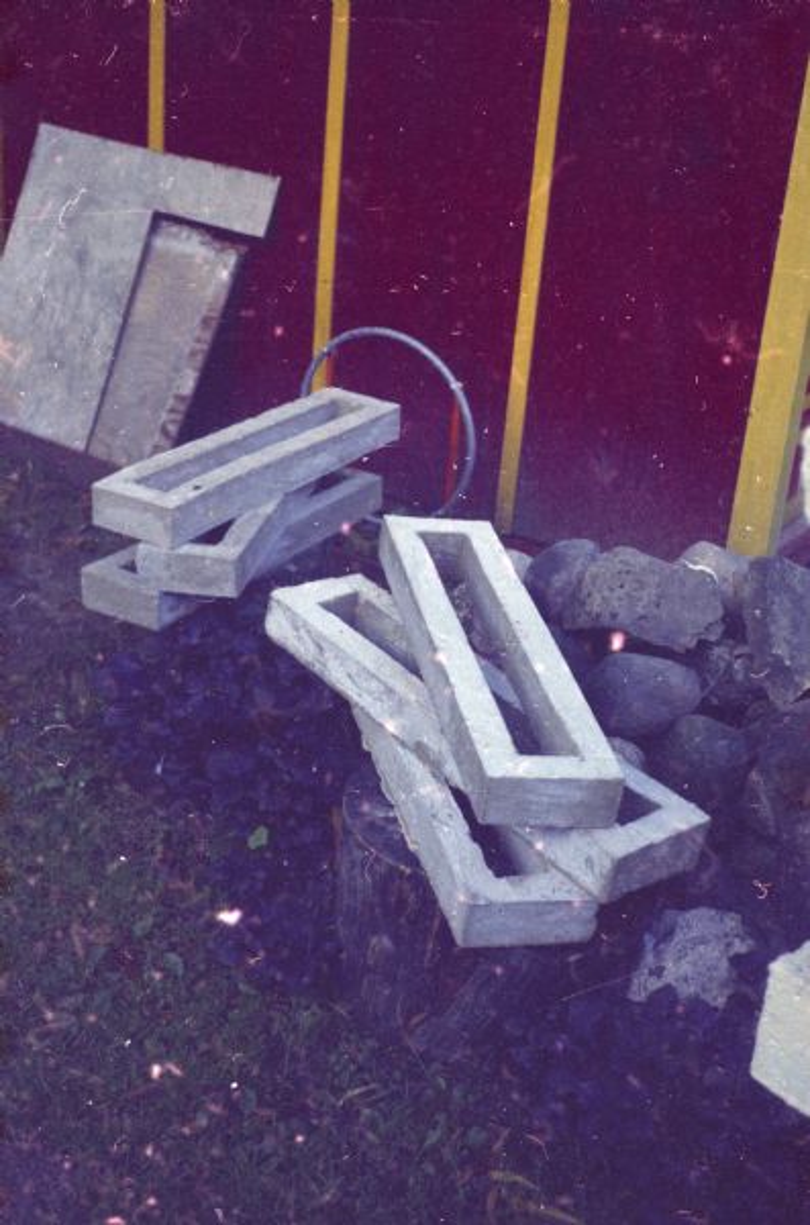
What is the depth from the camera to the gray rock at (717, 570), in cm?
420.3
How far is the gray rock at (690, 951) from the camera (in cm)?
317.8
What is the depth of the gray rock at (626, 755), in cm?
356.8
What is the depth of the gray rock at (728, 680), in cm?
385.2
